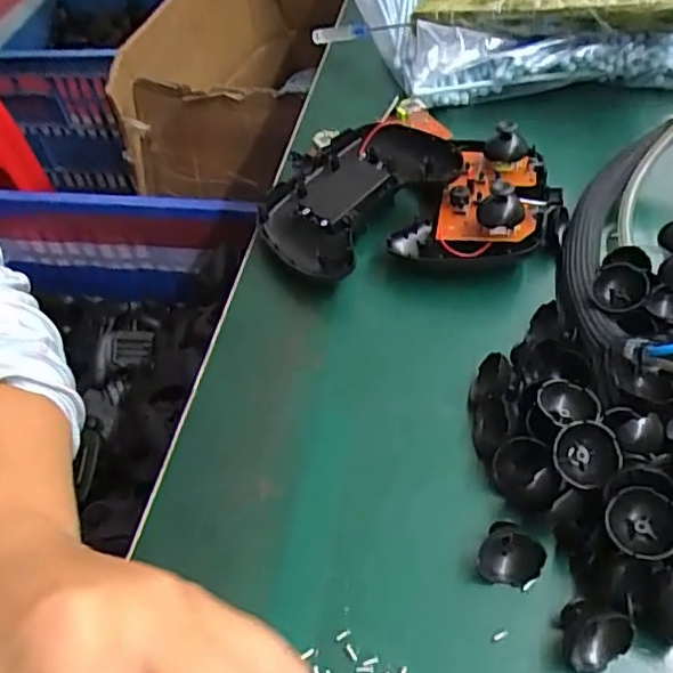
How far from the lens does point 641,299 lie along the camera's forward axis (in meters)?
0.341

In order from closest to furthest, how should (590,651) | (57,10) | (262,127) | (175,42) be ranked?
(590,651)
(262,127)
(175,42)
(57,10)

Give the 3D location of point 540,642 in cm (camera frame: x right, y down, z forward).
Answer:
(8.1, 12.2, 26.4)

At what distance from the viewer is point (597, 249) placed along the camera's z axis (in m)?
0.434

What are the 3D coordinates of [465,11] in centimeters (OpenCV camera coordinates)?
(9.9, -24.7, 50.4)

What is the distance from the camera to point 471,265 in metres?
0.378

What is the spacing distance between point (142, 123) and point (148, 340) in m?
0.390

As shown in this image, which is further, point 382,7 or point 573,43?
point 382,7

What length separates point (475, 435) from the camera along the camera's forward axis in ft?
1.041

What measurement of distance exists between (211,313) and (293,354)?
1.815 ft

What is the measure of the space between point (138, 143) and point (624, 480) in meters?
1.079

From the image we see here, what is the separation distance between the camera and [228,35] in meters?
1.567

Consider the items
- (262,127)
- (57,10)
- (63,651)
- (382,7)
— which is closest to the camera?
(63,651)

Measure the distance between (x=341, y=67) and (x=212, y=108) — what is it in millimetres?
595

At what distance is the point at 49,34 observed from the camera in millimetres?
2233

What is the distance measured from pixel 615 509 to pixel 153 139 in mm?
1117

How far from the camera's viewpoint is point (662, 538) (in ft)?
0.855

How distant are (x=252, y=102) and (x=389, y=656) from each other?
96.8cm

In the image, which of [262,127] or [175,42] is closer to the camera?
[262,127]

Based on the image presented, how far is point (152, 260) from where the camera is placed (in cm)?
110.8

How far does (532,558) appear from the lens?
272 mm

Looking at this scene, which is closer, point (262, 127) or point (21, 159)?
point (262, 127)

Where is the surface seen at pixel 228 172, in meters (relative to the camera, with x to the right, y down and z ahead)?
(-0.189, -0.287, 1.161)
